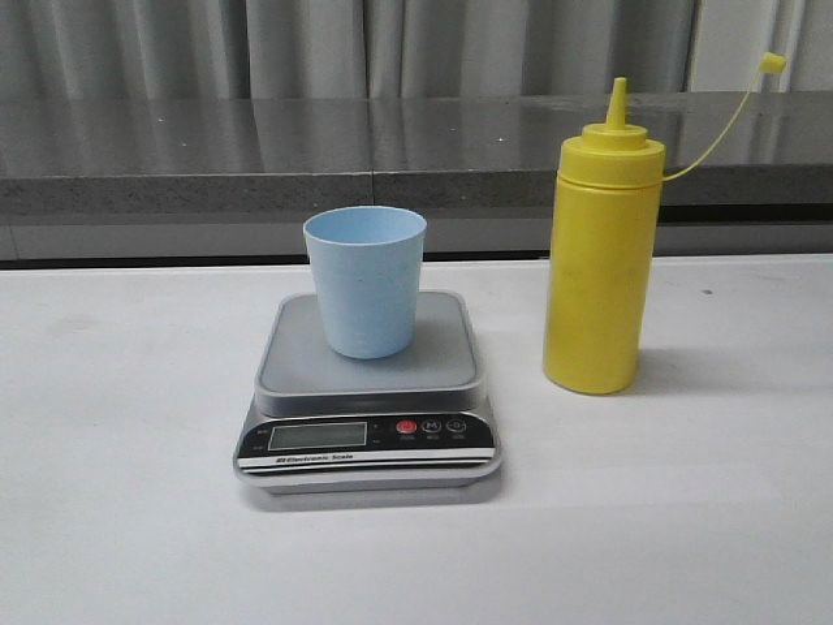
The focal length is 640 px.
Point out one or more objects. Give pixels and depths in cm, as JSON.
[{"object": "grey curtain", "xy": [51, 50], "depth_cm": 126.4}, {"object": "grey digital kitchen scale", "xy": [323, 419], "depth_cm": 37.7}]
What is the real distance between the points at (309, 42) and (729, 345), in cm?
100.0
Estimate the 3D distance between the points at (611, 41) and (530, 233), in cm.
70.5
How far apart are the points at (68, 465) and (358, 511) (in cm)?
17.7
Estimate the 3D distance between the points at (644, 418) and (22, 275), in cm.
60.6
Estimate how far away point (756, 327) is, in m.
0.520
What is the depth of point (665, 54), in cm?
119.9
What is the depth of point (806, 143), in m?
1.228
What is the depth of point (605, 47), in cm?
119.0
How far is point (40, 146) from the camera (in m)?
1.260
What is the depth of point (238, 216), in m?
0.651
